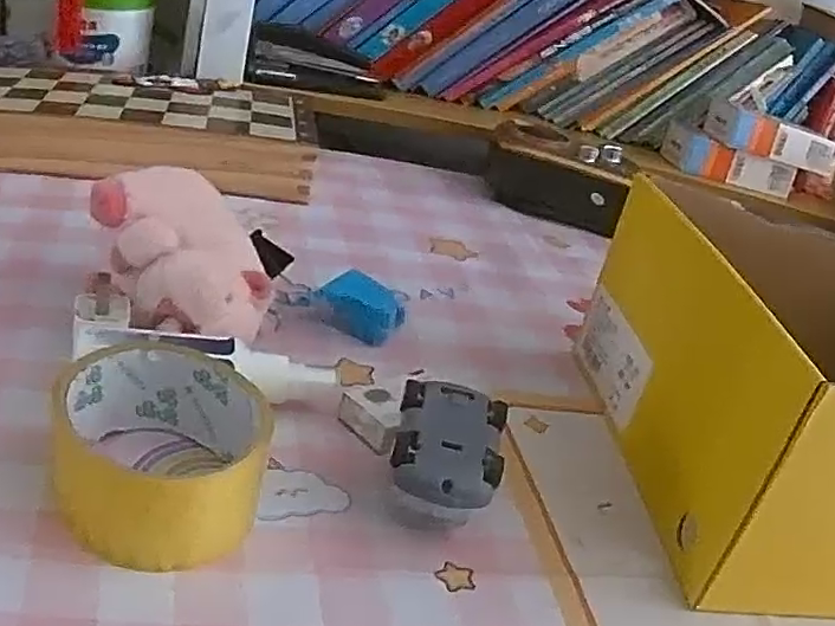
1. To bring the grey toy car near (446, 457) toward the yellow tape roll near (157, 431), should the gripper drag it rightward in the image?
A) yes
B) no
B)
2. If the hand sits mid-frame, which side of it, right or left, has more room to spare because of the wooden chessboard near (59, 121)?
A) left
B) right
B)
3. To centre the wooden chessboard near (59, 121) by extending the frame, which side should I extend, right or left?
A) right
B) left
B)
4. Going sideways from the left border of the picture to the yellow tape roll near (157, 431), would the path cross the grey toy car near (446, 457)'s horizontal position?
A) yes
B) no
B)
